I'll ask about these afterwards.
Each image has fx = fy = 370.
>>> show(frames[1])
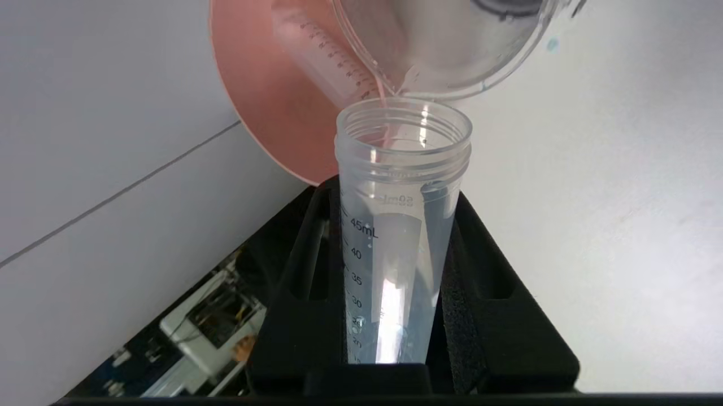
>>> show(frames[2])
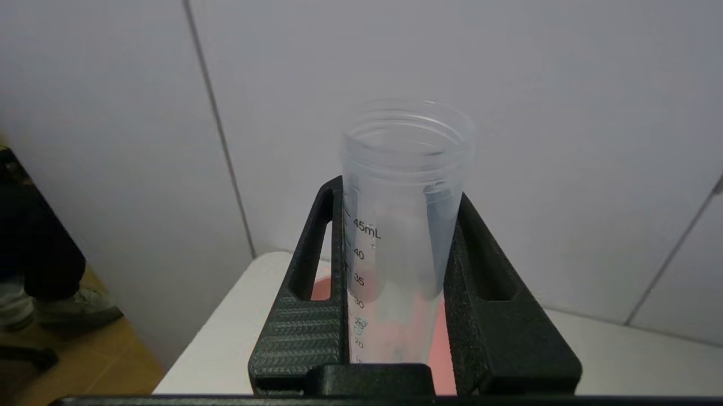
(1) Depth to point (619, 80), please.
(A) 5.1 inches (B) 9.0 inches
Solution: B
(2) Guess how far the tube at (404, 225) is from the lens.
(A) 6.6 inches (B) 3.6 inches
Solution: B
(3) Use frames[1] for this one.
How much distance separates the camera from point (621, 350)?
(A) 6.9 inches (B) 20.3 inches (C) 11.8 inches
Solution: C
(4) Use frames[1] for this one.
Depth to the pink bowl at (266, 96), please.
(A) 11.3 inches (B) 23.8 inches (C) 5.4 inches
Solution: A
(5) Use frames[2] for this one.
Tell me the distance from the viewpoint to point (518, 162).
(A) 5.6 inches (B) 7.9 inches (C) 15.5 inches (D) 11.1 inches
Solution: D
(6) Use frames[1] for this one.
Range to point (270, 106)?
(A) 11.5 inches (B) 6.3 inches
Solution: A
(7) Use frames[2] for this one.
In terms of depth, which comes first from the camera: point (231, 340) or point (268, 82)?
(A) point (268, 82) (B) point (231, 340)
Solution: A
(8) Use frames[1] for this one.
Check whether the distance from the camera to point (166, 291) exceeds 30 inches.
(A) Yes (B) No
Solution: B
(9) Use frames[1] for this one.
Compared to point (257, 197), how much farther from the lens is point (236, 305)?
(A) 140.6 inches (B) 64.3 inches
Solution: B
